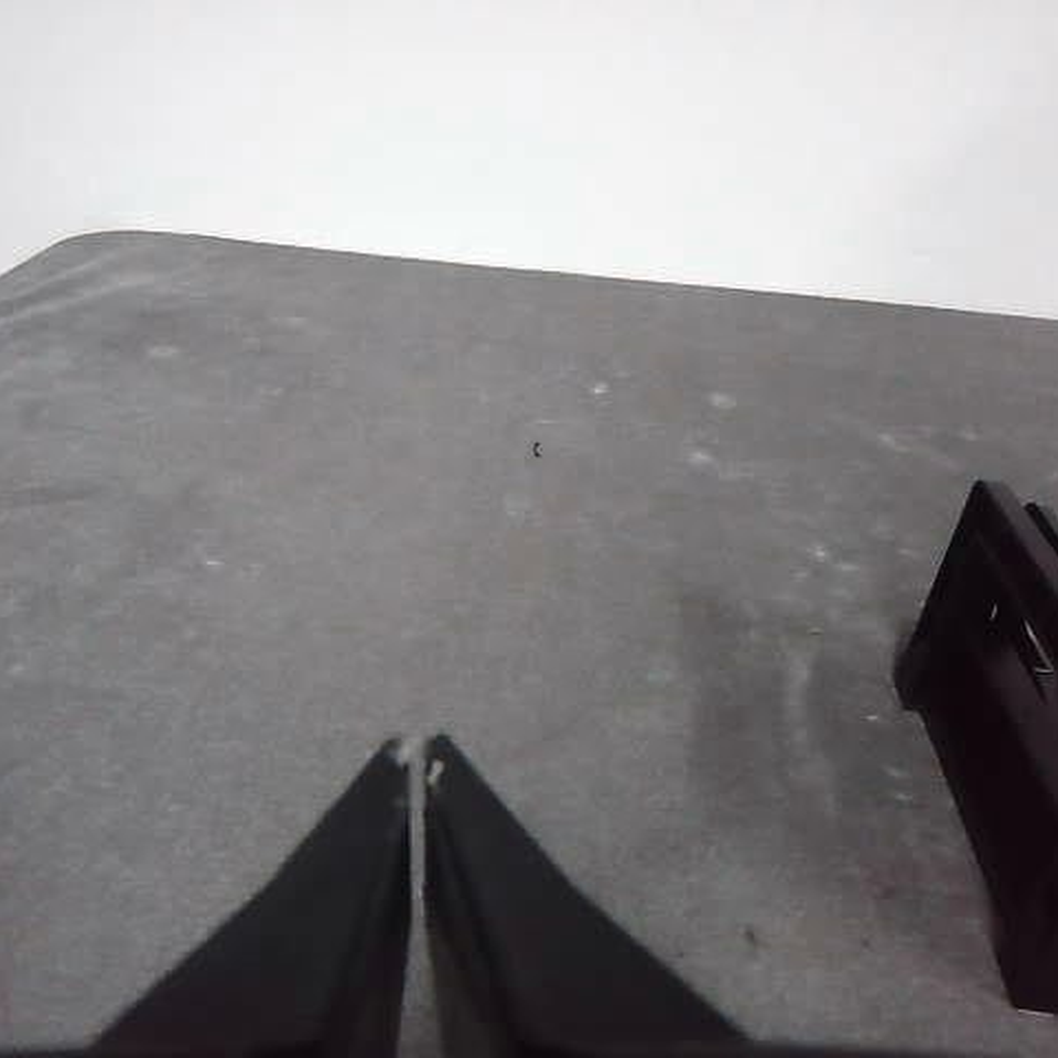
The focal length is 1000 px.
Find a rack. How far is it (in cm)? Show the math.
Location: (1019, 730)
Opposite edges: (1000, 486), (1000, 977)
Span in the image = 977 - 486 = 491 px
Real span ≈ 13.2 cm
Depth = focal length · real span / span in the image = 1000 · 13.2 / 491 = 26.9 cm
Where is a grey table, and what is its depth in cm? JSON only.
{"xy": [250, 554], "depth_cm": 38.8}
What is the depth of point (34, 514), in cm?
40.4
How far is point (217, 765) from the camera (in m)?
0.291
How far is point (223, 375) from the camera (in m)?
0.536
